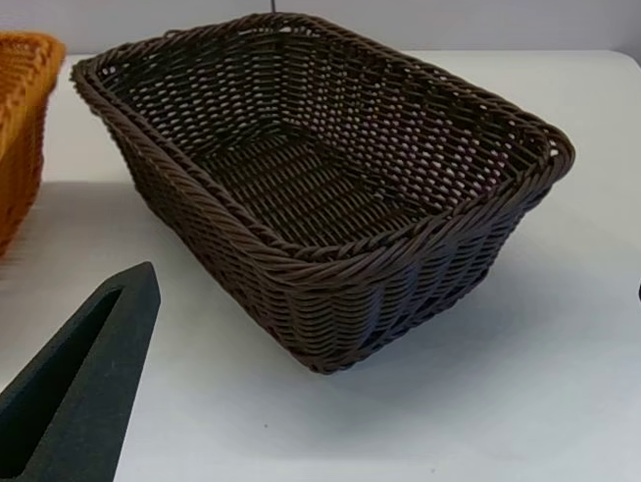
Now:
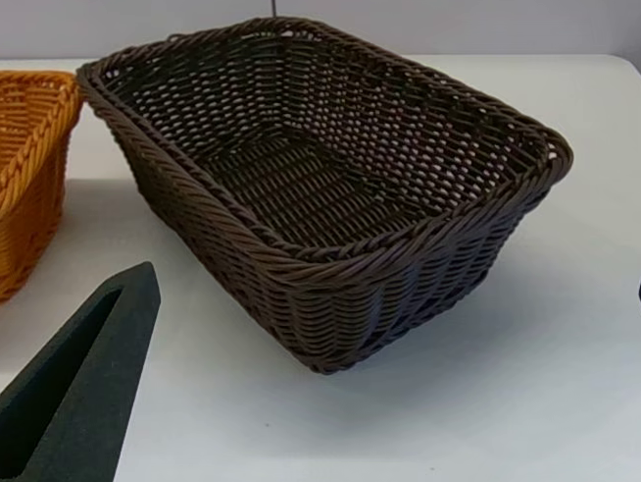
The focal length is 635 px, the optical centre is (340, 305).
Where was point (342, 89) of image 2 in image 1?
[341, 86]
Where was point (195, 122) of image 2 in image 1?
[192, 119]
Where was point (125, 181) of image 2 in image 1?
[123, 180]
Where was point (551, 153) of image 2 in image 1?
[552, 150]
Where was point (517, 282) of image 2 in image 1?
[518, 280]
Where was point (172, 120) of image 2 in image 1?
[170, 117]
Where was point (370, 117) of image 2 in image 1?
[370, 114]
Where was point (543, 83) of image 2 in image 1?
[544, 79]
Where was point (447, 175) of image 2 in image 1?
[447, 172]
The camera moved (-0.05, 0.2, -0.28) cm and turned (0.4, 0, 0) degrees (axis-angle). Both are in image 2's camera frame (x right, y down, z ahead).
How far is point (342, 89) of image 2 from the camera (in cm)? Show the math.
Match in image 1: (341, 86)
Lens distortion: small
Corrected for the turn = (341, 86) rotated by (-0.4, 0, 0) degrees = (341, 91)
Shift in y = 91 - 89 = 2 px, too small to triangulate
Depth by eye ~ 45.4 cm
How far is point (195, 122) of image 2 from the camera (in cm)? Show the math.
Match in image 1: (192, 119)
Lens distortion: small
Corrected for the turn = (192, 119) rotated by (-0.4, 0, 0) degrees = (192, 124)
Shift in x = 192 - 195 = -3 px, too small to triangulate
Depth by eye ~ 46.9 cm
